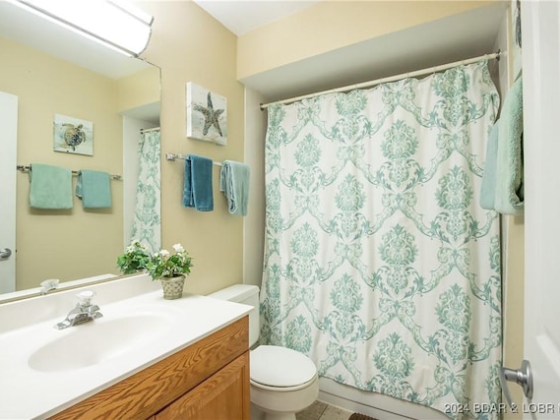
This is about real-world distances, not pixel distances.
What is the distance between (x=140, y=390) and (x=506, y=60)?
1937mm

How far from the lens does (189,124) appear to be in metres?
1.47

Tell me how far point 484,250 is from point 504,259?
9 cm

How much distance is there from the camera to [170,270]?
3.91 feet

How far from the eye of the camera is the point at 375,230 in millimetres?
1651

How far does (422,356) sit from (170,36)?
2217mm

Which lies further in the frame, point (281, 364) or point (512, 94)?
point (281, 364)

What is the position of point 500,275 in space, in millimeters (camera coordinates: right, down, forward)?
(1111, 334, 1399)

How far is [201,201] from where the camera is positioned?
4.76ft

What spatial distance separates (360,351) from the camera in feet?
5.43

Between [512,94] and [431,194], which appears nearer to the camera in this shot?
[512,94]

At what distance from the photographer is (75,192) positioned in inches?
40.6

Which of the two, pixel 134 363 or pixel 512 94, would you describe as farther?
pixel 512 94

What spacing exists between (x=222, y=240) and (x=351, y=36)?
1.39 metres

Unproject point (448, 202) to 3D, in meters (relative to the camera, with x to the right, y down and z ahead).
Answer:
(0.91, -0.04, 1.49)

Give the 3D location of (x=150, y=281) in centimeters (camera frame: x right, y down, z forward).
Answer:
(-63, 35, 128)

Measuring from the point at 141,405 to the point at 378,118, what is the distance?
5.67 ft

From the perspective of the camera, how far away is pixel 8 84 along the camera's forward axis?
2.80 feet

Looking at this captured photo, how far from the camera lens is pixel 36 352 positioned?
74 centimetres

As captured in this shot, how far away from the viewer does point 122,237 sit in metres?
1.20

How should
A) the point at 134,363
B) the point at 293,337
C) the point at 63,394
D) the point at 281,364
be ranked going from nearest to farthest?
the point at 63,394 < the point at 134,363 < the point at 281,364 < the point at 293,337

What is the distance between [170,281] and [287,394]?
0.76 meters

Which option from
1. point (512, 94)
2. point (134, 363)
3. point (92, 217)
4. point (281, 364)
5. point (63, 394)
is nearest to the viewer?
point (63, 394)
